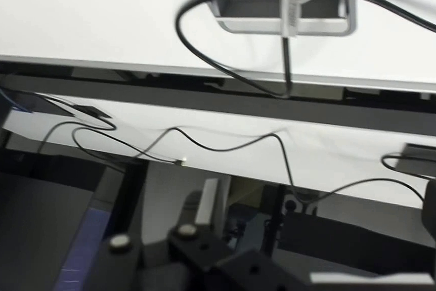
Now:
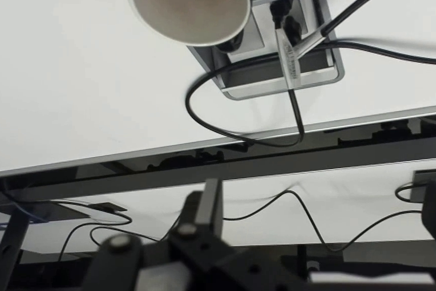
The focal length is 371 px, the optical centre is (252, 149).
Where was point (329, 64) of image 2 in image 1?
[340, 14]
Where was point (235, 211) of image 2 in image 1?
[217, 142]
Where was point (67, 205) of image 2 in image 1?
[51, 100]
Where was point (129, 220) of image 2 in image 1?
[113, 127]
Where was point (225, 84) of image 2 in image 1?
[221, 13]
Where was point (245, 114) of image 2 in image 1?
[240, 49]
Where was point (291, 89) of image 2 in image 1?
[285, 37]
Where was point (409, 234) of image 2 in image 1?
[387, 197]
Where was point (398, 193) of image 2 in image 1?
[384, 159]
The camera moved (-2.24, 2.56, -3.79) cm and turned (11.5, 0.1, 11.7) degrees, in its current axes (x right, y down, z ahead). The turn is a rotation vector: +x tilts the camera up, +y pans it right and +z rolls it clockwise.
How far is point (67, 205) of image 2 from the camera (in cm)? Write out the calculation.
Same point in image 1: (51, 100)
Lens distortion: small
Without the rotation = (51, 100) rotated by (-11.5, -0.1, -11.7) degrees = (51, 216)
Shift in x = 51 - 67 = -16 px
Pixels from centre = 51 - 252 = -201 px
Depth = (focal length × move right - pixels from centre × move ahead) / shift = (371 × (-2.24) - (-201) × (-3.79)) / (-16) = (-831.04 - 761.79) / (-16) = -1592.83 / (-16) = 99.6 cm
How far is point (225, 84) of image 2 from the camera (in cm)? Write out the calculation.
Same point in image 1: (221, 13)
Lens distortion: small
Without the rotation = (221, 13) rotated by (-11.5, -0.1, -11.7) degrees = (204, 101)
Shift in x = 204 - 225 = -21 px
Pixels from centre = 204 - 252 = -48 px
Depth = (focal length × move right - pixels from centre × move ahead) / shift = (371 × (-2.24) - (-48) × (-3.79)) / (-21) = (-831.04 - 181.92) / (-21) = -1012.96 / (-21) = 48.2 cm
